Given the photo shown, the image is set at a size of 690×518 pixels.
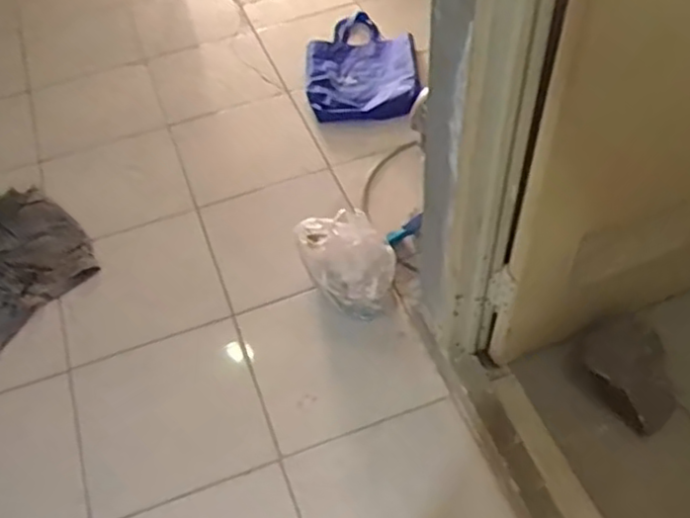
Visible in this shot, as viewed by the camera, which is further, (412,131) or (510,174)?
(412,131)

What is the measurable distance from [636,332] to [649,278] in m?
0.13

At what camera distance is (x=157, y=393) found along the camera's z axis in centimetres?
169.8

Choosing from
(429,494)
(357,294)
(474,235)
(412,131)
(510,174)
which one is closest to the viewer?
(510,174)

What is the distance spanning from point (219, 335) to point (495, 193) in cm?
84.8

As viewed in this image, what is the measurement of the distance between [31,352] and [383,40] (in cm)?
162.6

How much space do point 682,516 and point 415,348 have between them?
668 mm

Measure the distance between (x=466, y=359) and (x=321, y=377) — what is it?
0.34m

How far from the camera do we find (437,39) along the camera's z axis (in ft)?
3.80

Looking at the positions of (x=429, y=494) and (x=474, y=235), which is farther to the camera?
(x=429, y=494)

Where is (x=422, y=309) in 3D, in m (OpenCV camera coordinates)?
(0.195, 0.128, 1.779)

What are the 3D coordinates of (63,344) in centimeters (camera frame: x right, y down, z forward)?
(-71.7, 21.8, 180.2)

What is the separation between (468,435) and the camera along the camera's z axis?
60.50 inches

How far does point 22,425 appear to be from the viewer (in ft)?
5.45

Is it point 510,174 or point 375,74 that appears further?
point 375,74

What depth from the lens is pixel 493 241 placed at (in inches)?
52.68

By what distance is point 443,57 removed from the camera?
1.16 metres

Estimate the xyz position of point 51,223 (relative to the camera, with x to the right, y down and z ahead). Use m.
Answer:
(-0.828, -0.099, 1.998)

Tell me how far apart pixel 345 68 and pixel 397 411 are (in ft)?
4.47

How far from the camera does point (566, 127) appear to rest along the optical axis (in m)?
1.15

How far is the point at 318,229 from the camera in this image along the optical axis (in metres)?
1.71

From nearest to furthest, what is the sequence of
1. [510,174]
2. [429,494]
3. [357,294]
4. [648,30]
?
1. [648,30]
2. [510,174]
3. [429,494]
4. [357,294]

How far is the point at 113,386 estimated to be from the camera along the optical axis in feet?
5.61
